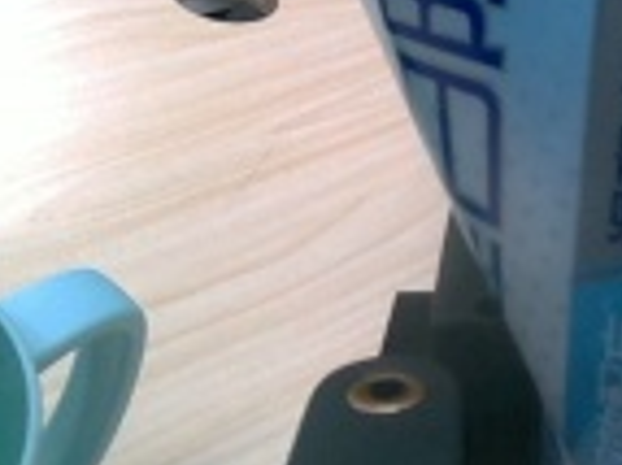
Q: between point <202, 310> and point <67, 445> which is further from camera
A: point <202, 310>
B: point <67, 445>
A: A
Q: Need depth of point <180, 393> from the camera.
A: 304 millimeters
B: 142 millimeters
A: A
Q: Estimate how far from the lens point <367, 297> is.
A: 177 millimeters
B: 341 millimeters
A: B
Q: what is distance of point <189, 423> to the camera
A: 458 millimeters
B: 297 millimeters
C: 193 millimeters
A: B
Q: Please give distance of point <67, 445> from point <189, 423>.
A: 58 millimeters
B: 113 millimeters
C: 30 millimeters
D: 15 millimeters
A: A
